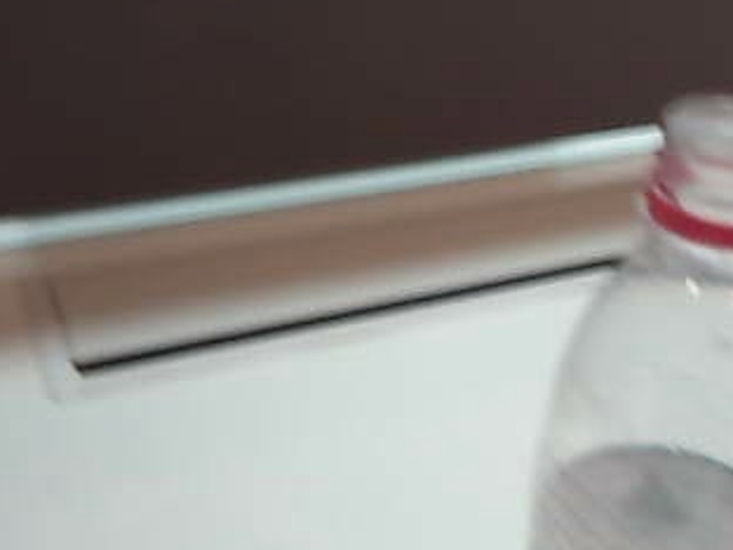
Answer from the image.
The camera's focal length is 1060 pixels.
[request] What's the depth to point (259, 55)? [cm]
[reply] Its depth is about 61.2 cm.
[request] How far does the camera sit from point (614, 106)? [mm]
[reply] Approximately 724 mm.
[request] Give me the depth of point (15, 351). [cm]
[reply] Its depth is about 54.4 cm.
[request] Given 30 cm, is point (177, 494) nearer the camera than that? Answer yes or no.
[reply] no
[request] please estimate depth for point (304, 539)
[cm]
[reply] About 42.2 cm from the camera.
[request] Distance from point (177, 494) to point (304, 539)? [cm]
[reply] They're about 6.0 cm apart.
